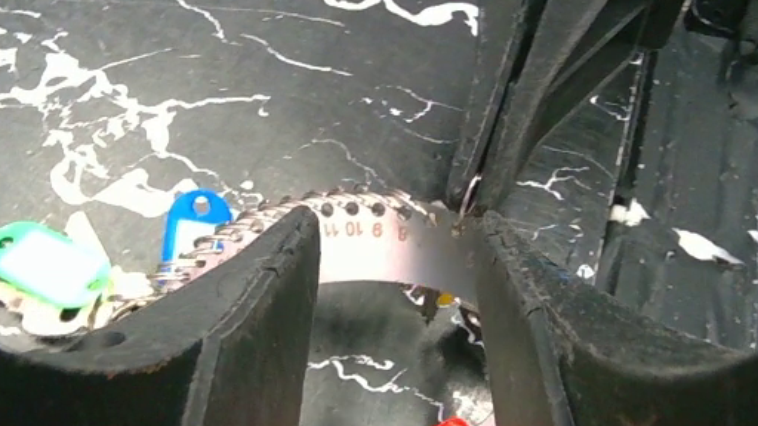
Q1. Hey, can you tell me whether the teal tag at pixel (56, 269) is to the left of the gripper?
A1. yep

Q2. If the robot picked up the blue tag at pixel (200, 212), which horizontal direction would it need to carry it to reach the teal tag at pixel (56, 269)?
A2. left

